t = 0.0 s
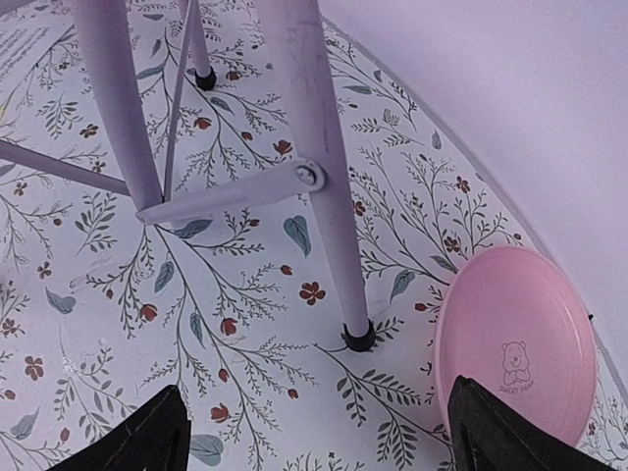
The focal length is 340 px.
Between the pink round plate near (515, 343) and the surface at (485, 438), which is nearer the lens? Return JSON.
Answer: {"estimate": "surface at (485, 438)"}
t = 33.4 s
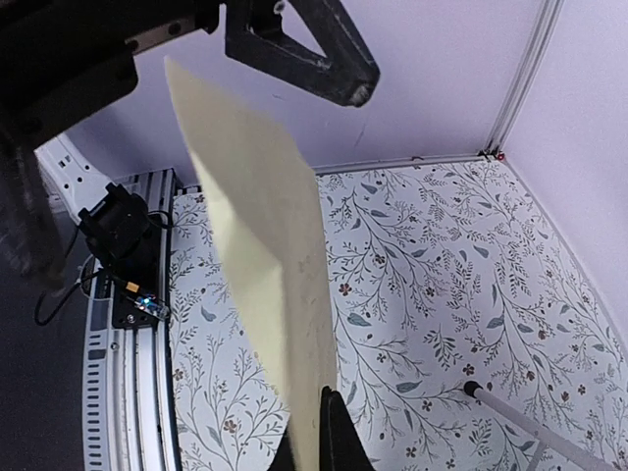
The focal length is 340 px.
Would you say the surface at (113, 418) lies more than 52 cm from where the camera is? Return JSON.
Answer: {"estimate": false}
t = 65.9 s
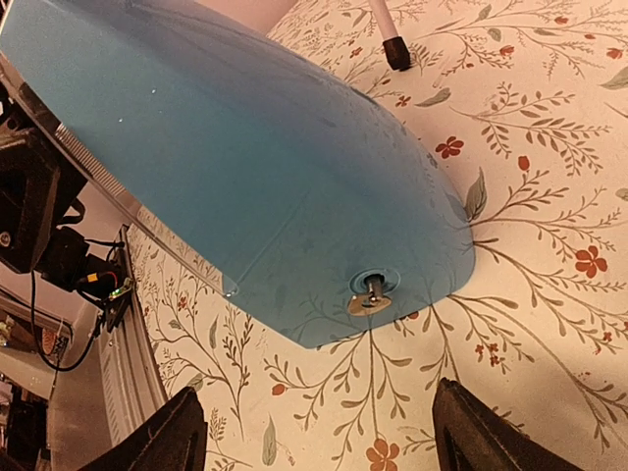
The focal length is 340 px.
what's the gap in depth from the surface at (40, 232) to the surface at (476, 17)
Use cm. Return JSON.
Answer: {"estimate_cm": 11.8}
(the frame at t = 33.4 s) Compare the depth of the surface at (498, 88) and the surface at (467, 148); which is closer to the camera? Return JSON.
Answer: {"estimate": "surface at (498, 88)"}
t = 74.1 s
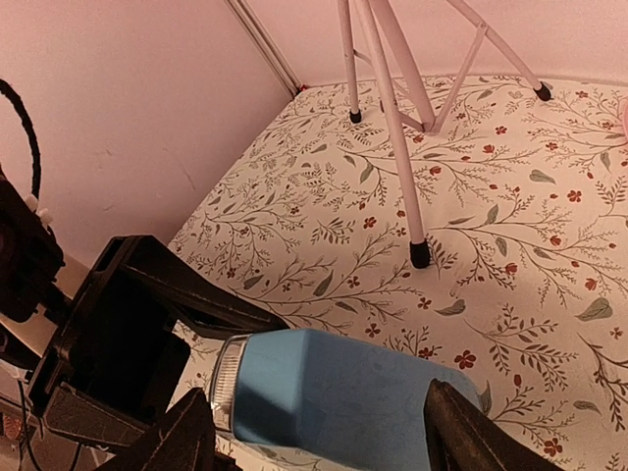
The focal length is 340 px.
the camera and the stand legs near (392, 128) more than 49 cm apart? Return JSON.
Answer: {"estimate": false}
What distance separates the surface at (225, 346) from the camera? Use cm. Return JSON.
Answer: {"estimate_cm": 11.2}
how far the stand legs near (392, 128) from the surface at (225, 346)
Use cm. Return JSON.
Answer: {"estimate_cm": 22.9}
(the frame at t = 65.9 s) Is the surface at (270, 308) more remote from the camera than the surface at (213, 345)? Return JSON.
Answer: {"estimate": false}
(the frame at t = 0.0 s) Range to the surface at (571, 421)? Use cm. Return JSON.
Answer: {"estimate_cm": 20.0}
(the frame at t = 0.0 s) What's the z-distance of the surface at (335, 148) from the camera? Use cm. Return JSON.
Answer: {"estimate_cm": 8.7}
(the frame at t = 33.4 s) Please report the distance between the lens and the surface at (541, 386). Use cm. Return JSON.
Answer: {"estimate_cm": 37.0}
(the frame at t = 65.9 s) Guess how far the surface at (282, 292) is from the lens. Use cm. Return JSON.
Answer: {"estimate_cm": 13.7}
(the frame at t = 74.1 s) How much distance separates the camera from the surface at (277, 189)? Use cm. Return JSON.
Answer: {"estimate_cm": 53.1}
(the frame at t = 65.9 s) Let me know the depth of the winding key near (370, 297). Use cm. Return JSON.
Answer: {"estimate_cm": 13.0}
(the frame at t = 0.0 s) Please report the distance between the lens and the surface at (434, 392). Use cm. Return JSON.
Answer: {"estimate_cm": 21.1}
